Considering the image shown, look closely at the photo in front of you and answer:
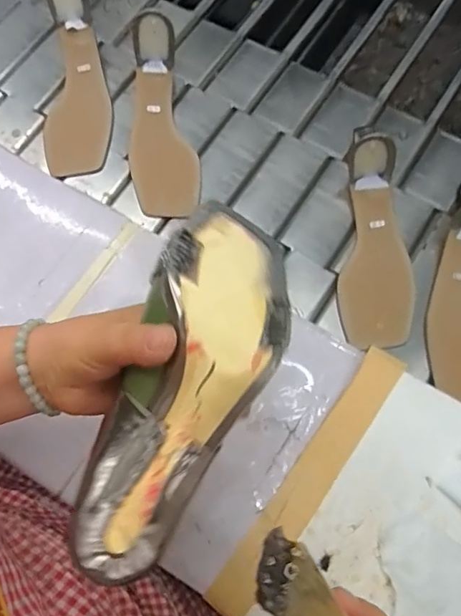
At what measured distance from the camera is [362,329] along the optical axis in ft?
1.668

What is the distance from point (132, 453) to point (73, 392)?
73 millimetres

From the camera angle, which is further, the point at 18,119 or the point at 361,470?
the point at 18,119

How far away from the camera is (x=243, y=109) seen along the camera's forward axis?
0.617 metres

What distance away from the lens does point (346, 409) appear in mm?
421

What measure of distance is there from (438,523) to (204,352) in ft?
0.864

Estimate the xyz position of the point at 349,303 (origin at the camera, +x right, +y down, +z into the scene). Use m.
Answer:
(0.119, -0.001, 0.523)

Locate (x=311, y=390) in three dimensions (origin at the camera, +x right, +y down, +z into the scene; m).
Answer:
(0.067, 0.072, 0.421)

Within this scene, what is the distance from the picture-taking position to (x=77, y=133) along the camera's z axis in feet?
1.910

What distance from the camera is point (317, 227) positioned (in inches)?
22.04

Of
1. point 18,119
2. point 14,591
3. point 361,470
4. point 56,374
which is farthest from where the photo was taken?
point 18,119

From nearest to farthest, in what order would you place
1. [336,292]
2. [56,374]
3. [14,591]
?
[14,591]
[56,374]
[336,292]

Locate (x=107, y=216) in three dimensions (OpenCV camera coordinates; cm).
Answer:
(-13.0, -9.1, 52.2)

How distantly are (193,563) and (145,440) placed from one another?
0.181m

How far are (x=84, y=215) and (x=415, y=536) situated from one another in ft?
1.399

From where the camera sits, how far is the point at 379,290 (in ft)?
1.720

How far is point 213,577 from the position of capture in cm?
37.1

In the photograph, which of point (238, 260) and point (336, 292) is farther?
point (336, 292)

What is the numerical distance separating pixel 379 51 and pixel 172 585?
0.872 m

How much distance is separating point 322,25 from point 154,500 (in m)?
0.930

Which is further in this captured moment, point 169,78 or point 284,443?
point 169,78

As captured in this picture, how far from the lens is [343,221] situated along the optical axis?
563 millimetres

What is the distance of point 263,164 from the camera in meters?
0.585
